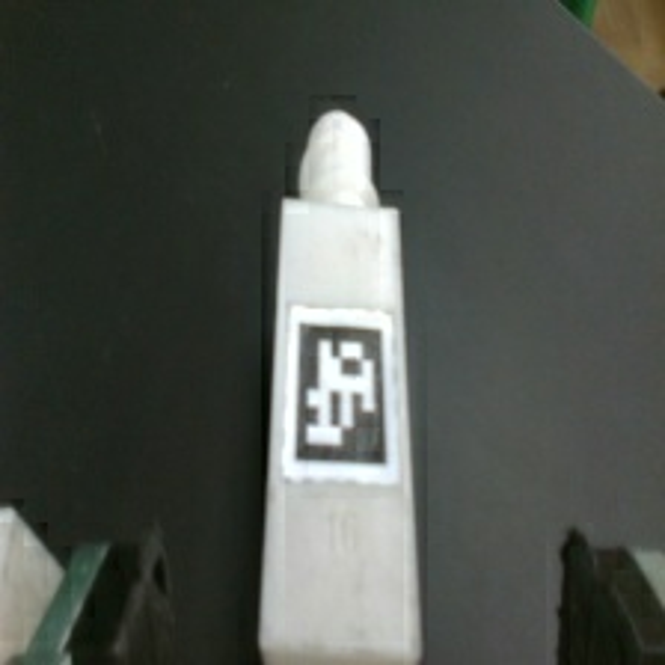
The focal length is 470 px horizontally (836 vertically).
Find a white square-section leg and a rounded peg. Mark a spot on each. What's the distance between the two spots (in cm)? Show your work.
White square-section leg: at (336, 387), depth ≈ 10.5 cm
Rounded peg: at (339, 143), depth ≈ 13.6 cm
Gap in the image plane ≈ 3.8 cm
Depth gap = 13.6 - 10.5 = 3.1 cm
Total distance = √(gap in the image plane² + depth gap²) = √(3.8² + 3.1²) = 4.9 cm
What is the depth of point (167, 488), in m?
0.127
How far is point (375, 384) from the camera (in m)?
0.106
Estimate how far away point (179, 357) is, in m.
0.140
